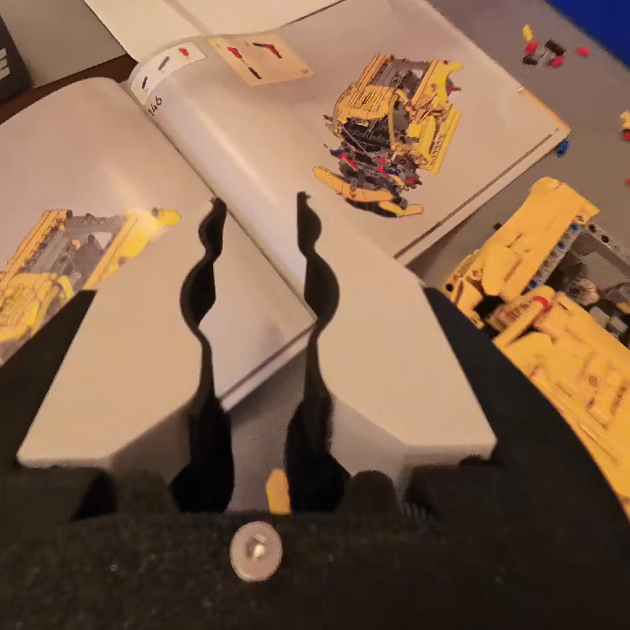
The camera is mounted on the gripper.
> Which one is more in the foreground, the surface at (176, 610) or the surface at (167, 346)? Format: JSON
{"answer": "surface at (176, 610)"}
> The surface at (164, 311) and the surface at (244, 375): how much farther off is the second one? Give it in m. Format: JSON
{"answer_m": 0.124}
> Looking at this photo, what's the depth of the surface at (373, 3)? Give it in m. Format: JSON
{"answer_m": 0.329}
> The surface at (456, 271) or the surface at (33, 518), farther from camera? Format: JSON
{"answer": "surface at (456, 271)"}
